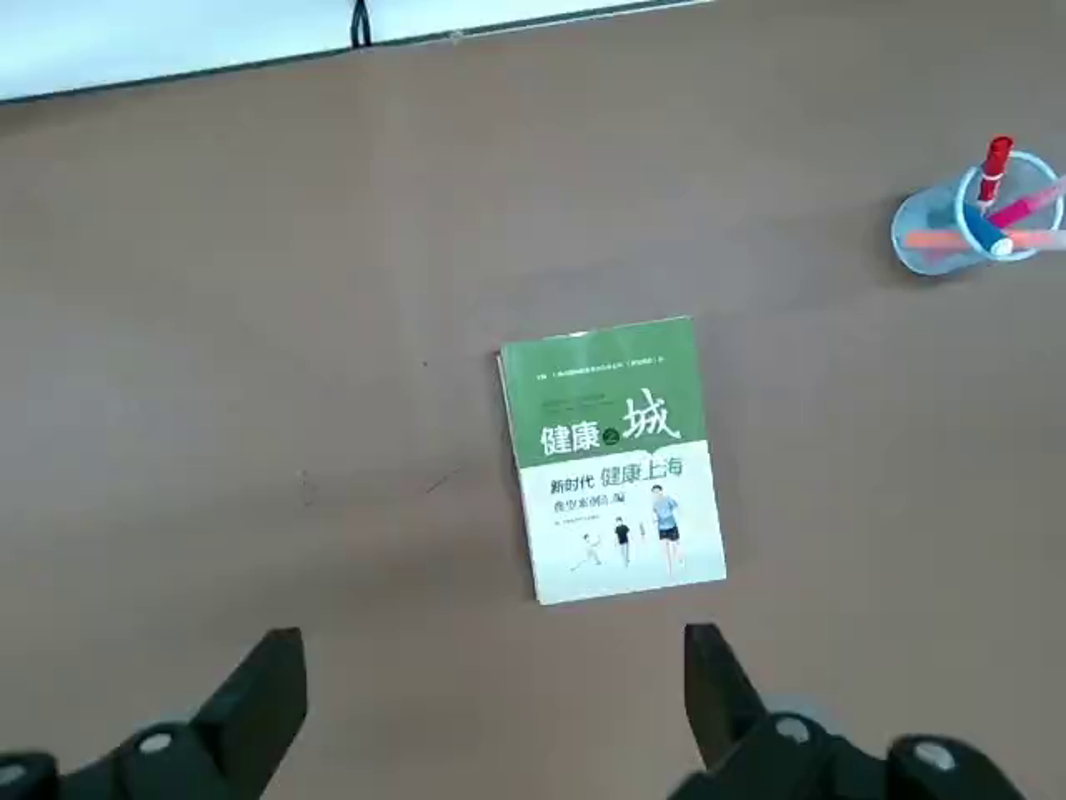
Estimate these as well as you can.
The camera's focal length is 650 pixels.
the thicker green-and-white book @ 613,459_width ... 174 millimeters
the thicker green-and-white book @ 613,459 camera range ... 585 millimeters
